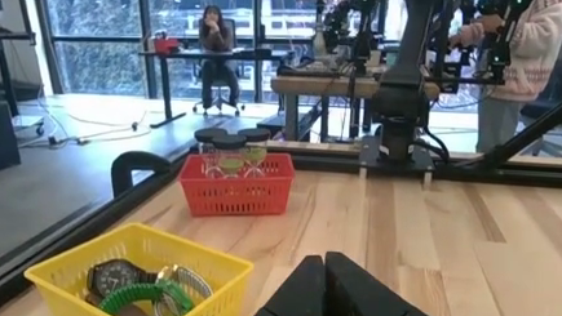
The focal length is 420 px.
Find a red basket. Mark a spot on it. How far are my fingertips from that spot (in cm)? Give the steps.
Where the fingertips would meet: at (327, 270), depth ≈ 11.0 cm
Red basket: at (238, 183), depth ≈ 54.2 cm
Ahead = object depth − fingertip depth = 54.2 − 11.0 = 43.2 cm
Right of the fingertips ≈ -7.5 cm
Down from the fingertips ≈ -3.7 cm
Distance = √(ahead² + right² + down²) = √(43.2² + (-7.5)² + (-3.7)²) = 44.0 cm
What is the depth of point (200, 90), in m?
4.898
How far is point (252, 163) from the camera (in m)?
0.590
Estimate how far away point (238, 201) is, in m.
0.555
